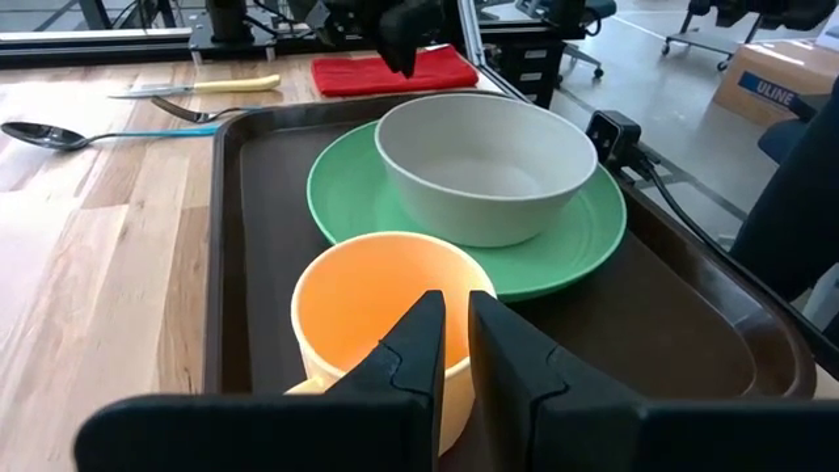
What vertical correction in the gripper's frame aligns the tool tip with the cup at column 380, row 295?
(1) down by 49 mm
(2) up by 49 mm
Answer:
(1)
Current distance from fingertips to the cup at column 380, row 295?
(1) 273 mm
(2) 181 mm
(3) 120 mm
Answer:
(3)
